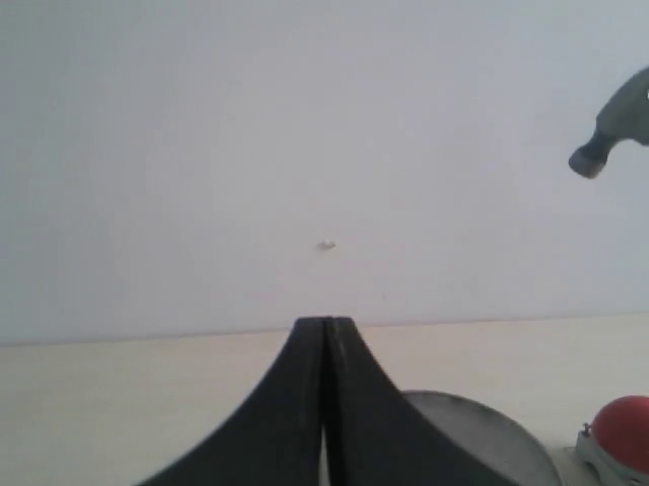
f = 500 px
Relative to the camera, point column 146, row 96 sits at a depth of 584 mm.
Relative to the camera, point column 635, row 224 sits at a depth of 761 mm.
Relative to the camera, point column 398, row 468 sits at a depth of 62 mm.
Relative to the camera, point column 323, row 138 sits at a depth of 635 mm.
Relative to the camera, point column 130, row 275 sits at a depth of 650 mm.
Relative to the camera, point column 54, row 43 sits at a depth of 551 mm.
